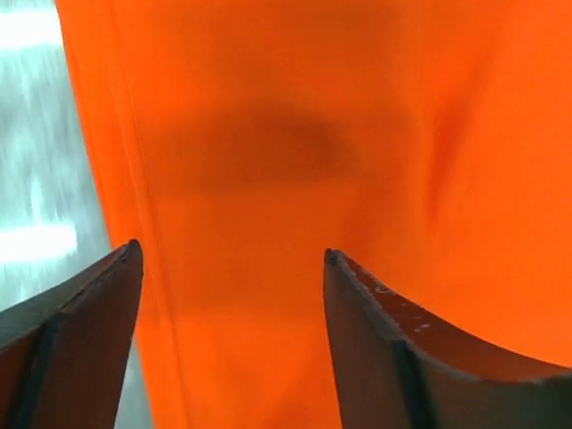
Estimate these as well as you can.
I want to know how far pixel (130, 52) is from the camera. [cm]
18.2 cm.
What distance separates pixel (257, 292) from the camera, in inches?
9.0 in.
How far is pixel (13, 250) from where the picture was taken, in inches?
7.7 in.
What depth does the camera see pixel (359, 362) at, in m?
0.103 m.
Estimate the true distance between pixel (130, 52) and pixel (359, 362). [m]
0.141 m.
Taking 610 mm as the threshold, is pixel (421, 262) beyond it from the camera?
No.
